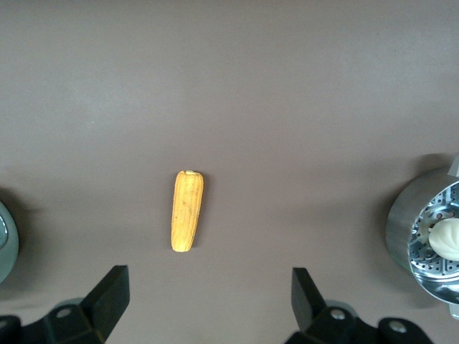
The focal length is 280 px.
fingertip-to-corn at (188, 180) distance (centimetres) ... 33.5
